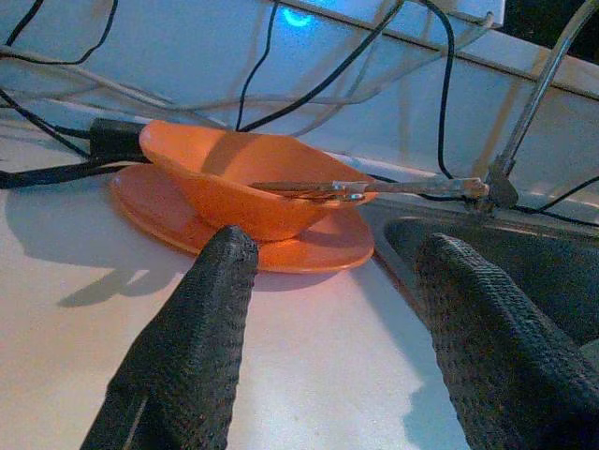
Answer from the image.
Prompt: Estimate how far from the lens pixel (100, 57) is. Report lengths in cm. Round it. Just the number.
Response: 42

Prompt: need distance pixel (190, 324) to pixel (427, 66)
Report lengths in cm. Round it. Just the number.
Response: 52

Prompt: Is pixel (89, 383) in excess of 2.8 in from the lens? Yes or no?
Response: yes

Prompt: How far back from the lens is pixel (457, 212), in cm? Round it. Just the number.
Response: 54

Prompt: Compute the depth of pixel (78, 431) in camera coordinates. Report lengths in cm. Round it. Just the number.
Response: 14

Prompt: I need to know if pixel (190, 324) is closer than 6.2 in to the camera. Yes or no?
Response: yes

